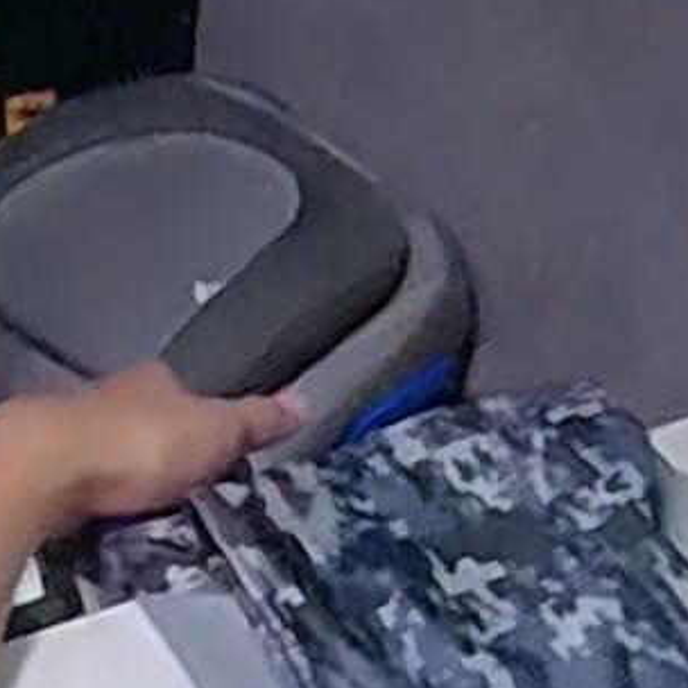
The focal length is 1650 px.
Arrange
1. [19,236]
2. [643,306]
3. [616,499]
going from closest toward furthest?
[616,499] < [643,306] < [19,236]

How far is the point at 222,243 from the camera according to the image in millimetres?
1318

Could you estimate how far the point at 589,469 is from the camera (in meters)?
0.594

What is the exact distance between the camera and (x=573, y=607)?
543 mm

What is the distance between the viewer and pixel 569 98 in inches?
40.70

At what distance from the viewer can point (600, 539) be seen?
56.5 centimetres

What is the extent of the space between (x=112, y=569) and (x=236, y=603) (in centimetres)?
5.3

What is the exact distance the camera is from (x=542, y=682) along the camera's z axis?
0.519 meters

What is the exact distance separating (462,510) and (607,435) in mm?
68

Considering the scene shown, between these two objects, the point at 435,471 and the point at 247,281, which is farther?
the point at 247,281

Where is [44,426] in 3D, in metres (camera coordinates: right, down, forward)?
(-0.097, 0.027, 0.527)

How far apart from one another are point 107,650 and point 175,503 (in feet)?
0.206

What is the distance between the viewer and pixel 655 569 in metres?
0.554

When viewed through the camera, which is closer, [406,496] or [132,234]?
[406,496]

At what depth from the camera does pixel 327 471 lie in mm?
591

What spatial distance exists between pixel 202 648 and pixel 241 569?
0.028 metres

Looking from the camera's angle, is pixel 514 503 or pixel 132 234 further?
pixel 132 234

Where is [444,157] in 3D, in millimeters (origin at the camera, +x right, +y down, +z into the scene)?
(65, -122, 1099)

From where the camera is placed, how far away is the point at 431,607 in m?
0.538

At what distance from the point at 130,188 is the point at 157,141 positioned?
46mm

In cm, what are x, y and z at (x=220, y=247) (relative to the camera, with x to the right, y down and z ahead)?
(-9.9, -7.7, 132.4)

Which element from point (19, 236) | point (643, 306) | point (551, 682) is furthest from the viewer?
point (19, 236)

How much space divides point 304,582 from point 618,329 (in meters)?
0.420
